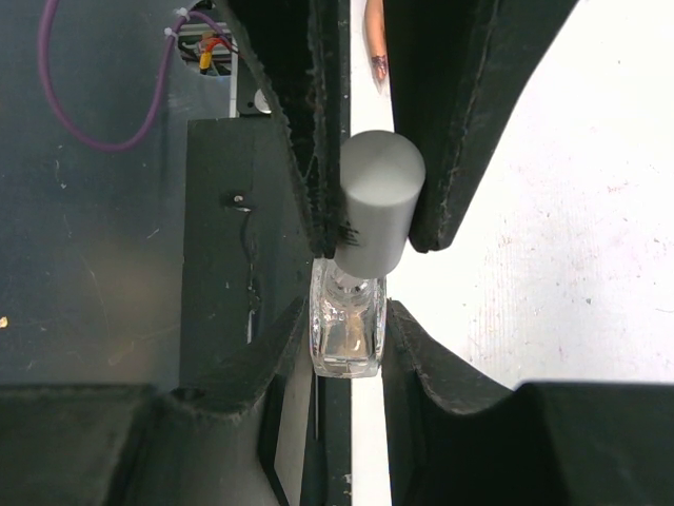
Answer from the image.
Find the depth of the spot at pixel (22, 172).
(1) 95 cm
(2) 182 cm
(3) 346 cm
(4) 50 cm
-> (4)
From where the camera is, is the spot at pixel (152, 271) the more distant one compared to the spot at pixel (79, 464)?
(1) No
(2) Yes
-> (2)
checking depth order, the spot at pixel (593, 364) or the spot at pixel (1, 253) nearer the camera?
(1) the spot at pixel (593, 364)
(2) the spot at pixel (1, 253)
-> (1)
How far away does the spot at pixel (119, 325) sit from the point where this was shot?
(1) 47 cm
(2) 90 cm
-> (1)
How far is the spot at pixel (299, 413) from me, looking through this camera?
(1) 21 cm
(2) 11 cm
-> (2)
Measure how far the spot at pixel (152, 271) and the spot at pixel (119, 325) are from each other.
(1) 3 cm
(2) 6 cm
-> (2)
